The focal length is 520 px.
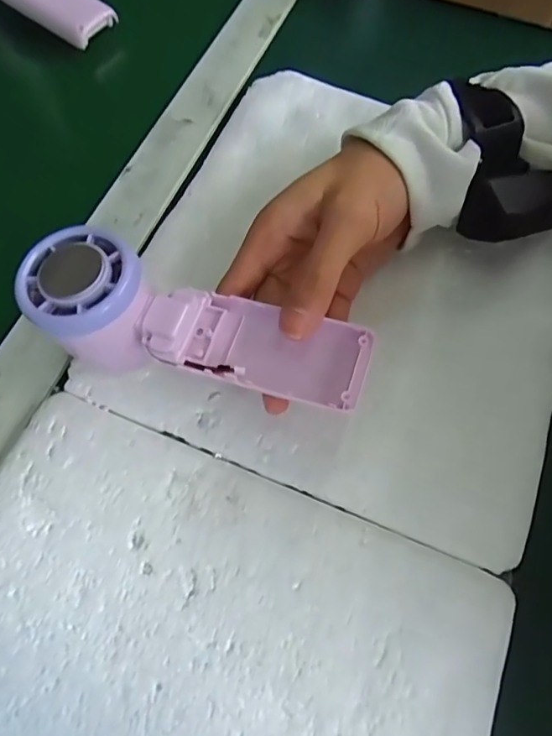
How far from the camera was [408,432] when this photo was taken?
0.905ft

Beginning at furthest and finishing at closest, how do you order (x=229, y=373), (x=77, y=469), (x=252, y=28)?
(x=252, y=28) > (x=77, y=469) > (x=229, y=373)

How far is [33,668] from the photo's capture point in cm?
23.7

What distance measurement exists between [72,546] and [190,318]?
0.118 meters

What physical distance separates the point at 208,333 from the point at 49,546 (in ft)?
0.399

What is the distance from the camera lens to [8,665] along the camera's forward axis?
0.238 m

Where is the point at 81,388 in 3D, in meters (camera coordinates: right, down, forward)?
(-0.102, 0.010, 0.283)

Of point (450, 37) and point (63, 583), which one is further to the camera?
point (450, 37)

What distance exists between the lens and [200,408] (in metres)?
0.279

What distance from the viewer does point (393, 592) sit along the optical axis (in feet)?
0.800

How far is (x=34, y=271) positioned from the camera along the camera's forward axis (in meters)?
0.247

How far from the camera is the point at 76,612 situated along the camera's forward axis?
0.244m

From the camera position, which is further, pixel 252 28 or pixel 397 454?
pixel 252 28

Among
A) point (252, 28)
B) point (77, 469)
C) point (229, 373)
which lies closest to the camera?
point (229, 373)

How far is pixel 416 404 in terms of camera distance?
0.279m

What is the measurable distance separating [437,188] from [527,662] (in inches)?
15.01

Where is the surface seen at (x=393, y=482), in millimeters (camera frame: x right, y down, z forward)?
(60, 58, 267)

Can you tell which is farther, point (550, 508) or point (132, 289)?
point (550, 508)

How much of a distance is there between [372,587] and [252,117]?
0.300 m

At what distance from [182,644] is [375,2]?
0.493 meters

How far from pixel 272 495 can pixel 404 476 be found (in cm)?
6.8

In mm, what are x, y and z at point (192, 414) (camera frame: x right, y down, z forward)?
(-43, 24, 278)

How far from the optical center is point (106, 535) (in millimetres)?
255
